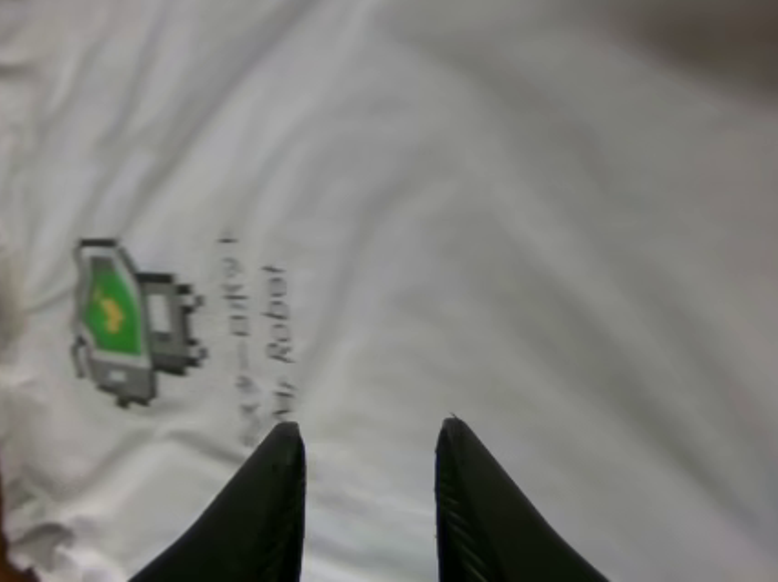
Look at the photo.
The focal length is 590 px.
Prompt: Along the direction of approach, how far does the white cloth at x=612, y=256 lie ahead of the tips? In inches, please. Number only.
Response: 4.1

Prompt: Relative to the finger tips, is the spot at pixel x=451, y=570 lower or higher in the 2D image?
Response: lower

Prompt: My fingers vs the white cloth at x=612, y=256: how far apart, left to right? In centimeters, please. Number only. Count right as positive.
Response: 7.9

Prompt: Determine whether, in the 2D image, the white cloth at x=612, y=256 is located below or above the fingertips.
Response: above

